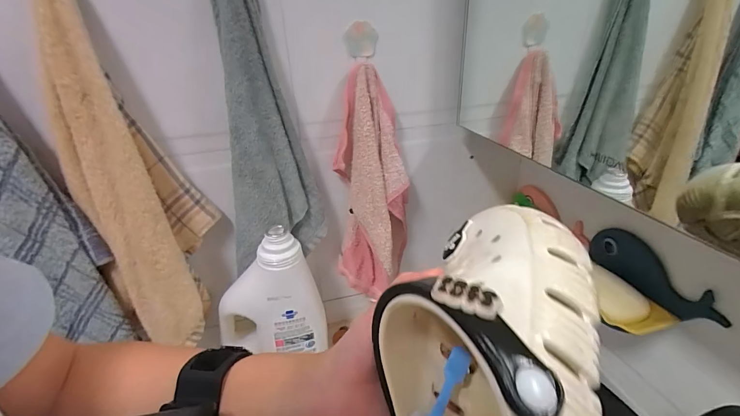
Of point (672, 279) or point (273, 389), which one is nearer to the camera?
point (273, 389)

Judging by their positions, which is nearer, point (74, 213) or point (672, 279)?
point (672, 279)

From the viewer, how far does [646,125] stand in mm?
650

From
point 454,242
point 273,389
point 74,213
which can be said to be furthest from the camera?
point 74,213

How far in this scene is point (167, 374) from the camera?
247 millimetres

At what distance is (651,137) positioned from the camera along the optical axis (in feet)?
2.15

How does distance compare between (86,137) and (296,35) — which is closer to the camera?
(86,137)

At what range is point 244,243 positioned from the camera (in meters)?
0.50

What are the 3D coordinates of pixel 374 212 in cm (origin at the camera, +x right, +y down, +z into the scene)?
(0.7, 0.7, 51.1)

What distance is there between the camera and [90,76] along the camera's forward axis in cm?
37.3

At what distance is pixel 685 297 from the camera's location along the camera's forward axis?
38.8 cm

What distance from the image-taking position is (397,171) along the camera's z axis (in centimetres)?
52.0

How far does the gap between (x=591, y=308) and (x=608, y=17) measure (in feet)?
1.86

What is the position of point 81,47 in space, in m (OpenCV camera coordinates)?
(-0.297, -0.166, 0.365)

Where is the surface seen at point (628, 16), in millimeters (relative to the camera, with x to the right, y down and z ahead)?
(389, -288, 533)

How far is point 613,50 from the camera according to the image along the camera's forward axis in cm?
55.5

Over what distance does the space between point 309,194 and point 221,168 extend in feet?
0.42

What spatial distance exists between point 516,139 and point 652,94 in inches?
12.37

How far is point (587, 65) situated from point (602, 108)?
76 mm

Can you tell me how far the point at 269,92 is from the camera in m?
0.45

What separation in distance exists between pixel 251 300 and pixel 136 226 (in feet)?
0.56

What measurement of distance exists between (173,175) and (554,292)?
45.4cm

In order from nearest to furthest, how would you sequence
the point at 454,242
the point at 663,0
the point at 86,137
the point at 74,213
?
the point at 454,242
the point at 86,137
the point at 74,213
the point at 663,0
